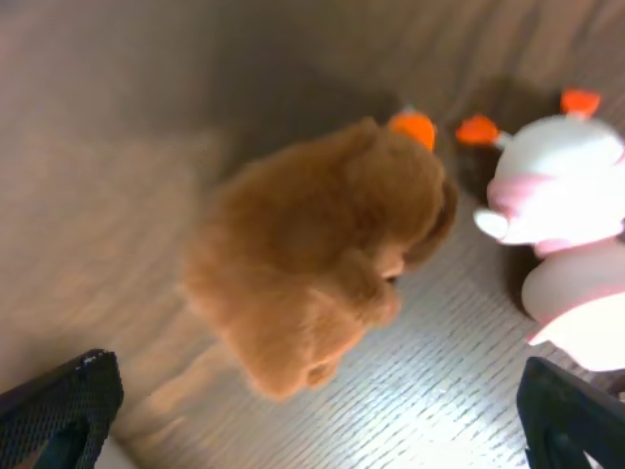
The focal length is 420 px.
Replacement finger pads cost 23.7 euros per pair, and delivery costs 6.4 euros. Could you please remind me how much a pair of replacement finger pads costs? A pair of replacement finger pads costs 23.7 euros.
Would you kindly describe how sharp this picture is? The picture is rather soft and blurry overall.
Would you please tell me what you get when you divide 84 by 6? Dividing 84 by 6 gives 14.
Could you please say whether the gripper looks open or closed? It looks open.
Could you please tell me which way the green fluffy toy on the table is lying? The fluffy toy is brown, not green.
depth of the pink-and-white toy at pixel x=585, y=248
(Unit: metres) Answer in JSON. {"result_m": 0.167}
